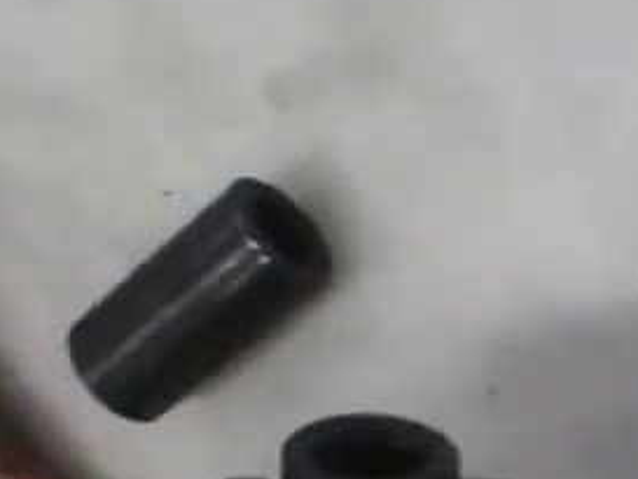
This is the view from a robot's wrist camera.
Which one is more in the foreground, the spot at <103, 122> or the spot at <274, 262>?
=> spot at <274, 262>
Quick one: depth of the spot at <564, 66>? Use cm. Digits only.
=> 13.9
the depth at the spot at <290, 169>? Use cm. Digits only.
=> 15.5
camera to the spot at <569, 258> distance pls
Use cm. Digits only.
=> 14.0
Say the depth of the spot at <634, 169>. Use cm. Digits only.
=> 13.6
